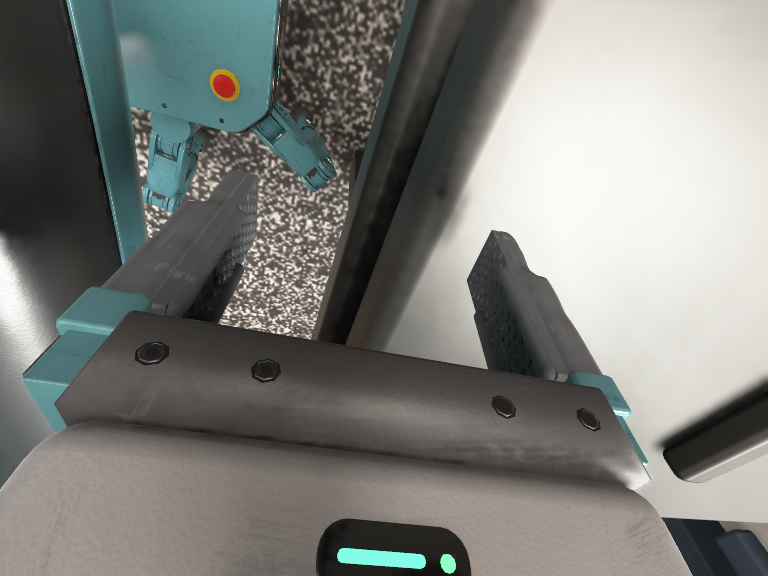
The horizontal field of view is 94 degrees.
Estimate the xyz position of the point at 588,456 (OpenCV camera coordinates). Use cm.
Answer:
(3.6, 2.9, 6.3)

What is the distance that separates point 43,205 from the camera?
0.092 meters

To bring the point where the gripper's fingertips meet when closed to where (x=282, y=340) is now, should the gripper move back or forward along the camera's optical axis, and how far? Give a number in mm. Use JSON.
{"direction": "back", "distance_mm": 86}

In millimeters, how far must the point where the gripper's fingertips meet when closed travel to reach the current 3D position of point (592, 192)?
103

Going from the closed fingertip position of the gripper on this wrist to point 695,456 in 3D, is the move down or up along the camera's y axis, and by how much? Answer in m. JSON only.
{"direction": "down", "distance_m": 0.171}

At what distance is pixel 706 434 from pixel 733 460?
23 mm

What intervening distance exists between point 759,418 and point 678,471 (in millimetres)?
81

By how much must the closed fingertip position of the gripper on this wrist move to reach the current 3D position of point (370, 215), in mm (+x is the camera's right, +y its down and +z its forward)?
(-4, -24, 81)

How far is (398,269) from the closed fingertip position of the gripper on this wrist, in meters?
0.047

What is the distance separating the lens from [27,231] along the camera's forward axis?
0.091m

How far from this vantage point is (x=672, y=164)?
6.25 inches

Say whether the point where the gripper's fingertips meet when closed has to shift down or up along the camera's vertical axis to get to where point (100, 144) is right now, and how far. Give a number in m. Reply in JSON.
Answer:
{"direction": "up", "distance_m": 0.019}

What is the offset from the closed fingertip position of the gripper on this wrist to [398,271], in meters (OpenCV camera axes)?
(0.012, 0.014, 0.044)

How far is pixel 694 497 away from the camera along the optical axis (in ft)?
1.446

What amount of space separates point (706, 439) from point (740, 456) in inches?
0.88

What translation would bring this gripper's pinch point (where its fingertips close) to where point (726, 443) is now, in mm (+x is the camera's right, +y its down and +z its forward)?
(289, 152, 147)

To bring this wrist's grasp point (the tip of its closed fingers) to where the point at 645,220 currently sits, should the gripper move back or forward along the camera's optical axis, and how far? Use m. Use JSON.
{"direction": "forward", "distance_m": 0.025}

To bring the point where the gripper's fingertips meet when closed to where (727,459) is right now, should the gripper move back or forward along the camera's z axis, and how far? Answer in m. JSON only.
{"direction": "forward", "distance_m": 0.147}

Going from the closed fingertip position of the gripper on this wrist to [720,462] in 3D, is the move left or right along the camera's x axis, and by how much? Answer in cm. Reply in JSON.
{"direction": "right", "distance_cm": 28.7}

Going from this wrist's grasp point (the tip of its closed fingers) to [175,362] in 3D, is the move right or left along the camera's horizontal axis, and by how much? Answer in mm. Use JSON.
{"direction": "left", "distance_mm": 29}
